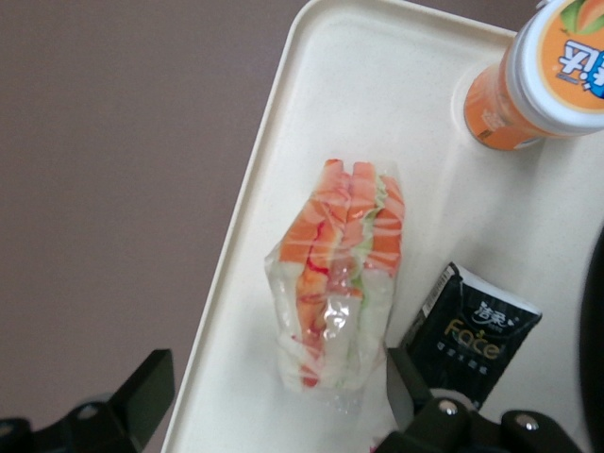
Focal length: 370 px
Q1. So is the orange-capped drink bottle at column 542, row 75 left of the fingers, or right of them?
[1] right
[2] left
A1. 1

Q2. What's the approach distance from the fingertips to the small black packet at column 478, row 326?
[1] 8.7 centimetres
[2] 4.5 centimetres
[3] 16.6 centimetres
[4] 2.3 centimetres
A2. 2

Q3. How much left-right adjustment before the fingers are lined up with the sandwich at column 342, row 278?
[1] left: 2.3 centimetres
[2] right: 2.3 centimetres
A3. 2

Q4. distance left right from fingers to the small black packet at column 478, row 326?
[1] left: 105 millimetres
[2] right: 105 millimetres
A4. 2

